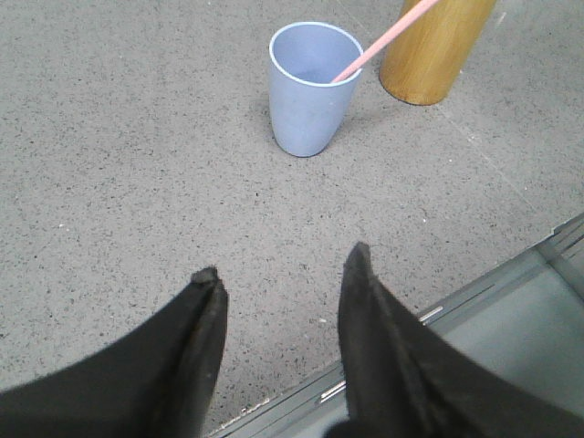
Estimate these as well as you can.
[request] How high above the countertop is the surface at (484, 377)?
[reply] approximately 269mm
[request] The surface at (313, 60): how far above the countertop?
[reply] approximately 73mm
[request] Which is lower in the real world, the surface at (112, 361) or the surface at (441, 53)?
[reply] the surface at (441, 53)
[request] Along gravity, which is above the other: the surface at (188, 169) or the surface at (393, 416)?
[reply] the surface at (393, 416)
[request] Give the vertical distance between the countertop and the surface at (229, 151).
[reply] approximately 0mm
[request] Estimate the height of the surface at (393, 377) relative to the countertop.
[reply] approximately 256mm
